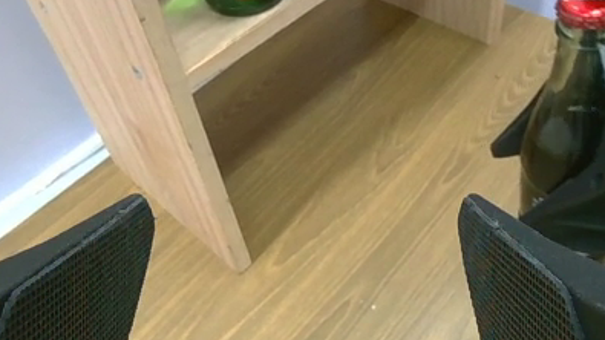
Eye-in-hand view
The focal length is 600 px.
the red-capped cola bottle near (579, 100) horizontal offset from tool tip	Right: 4.8 in.
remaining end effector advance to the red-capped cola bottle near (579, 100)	4.2 in.
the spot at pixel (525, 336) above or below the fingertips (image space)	Below.
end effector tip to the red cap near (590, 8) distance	6.4 in.
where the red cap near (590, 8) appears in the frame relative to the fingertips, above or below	Above.
